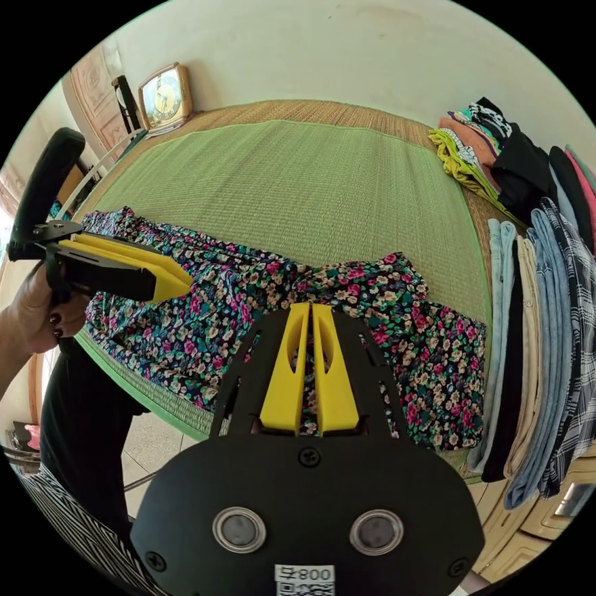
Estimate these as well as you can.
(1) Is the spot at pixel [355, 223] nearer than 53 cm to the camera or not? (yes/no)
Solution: yes
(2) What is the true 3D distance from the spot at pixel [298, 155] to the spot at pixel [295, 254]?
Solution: roughly 28.0 cm
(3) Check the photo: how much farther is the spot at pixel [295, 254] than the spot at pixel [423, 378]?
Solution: roughly 8.3 cm
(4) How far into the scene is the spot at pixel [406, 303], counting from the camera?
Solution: roughly 20.0 cm
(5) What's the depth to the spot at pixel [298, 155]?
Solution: roughly 36.3 cm
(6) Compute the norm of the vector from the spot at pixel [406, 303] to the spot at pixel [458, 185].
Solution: roughly 42.7 cm
